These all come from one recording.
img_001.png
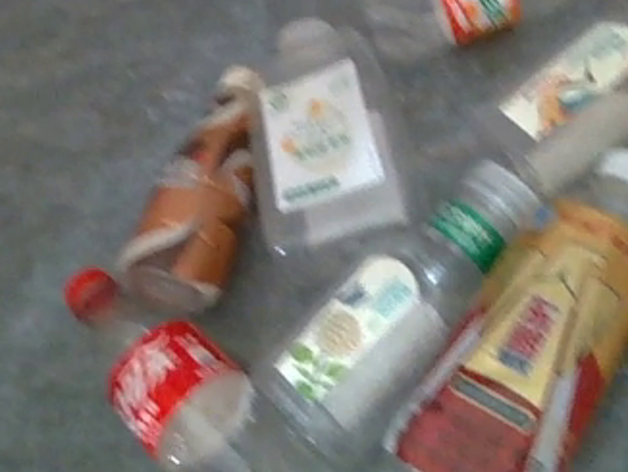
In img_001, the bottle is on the right.
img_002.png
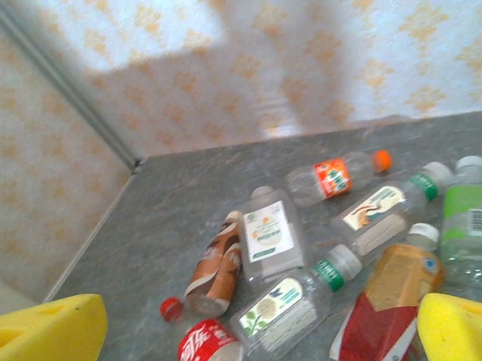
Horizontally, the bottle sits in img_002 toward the right.
